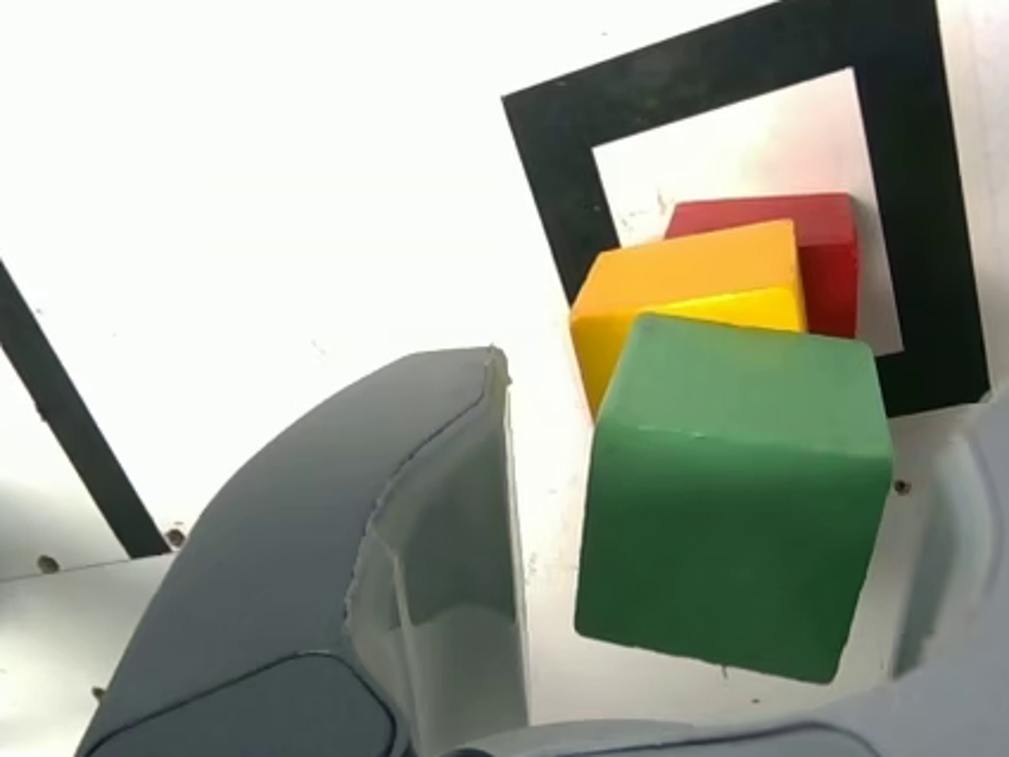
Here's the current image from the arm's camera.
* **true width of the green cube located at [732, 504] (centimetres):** 4
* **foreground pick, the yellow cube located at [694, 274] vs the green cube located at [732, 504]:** green cube
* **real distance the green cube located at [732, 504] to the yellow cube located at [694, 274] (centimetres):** 6
